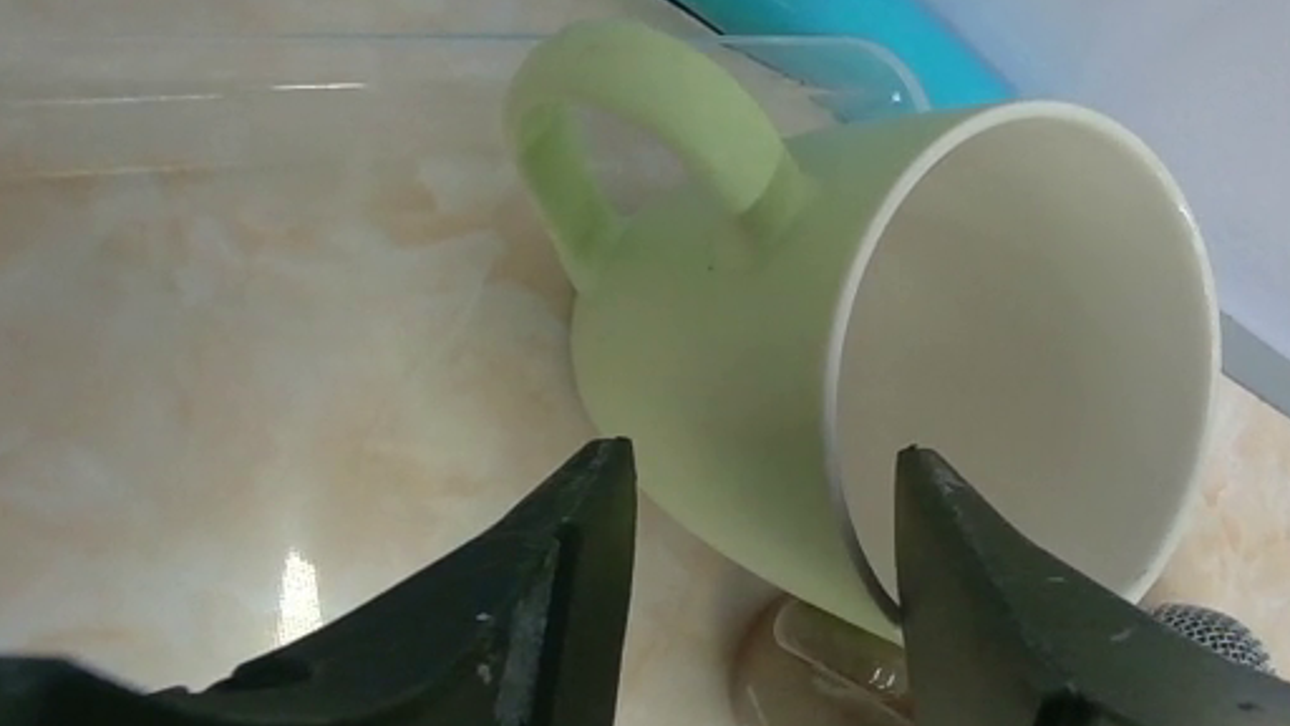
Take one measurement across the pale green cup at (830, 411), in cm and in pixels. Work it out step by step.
Physical span ~ 6.6 cm
Opposite edges: (797, 593), (884, 122)
Apparent span = sqrt((884 - 797)**2 + (593 - 122)**2) = 479 px
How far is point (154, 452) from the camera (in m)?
0.18
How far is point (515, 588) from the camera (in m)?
0.09
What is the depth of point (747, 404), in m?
0.15
